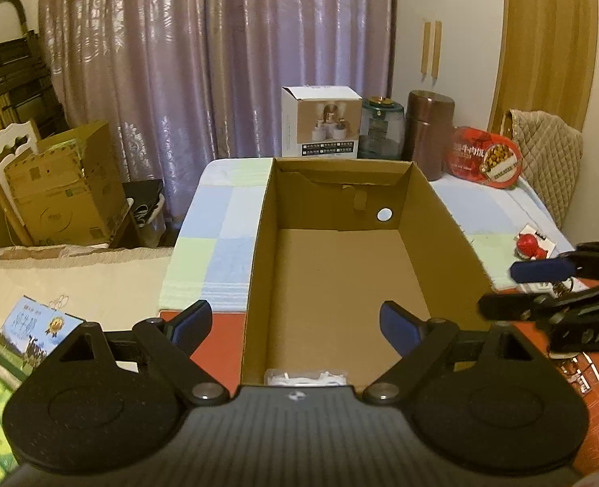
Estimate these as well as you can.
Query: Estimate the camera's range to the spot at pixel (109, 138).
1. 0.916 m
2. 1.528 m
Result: 1.
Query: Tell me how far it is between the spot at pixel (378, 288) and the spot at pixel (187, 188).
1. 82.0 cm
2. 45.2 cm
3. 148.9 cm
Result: 3.
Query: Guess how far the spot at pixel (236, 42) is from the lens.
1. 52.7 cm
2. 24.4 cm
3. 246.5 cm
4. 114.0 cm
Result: 4.
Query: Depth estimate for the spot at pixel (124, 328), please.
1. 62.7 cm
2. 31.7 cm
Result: 1.
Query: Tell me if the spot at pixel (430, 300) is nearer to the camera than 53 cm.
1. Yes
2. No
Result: 1.
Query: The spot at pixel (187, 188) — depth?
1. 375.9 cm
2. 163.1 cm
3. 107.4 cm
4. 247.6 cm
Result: 2.
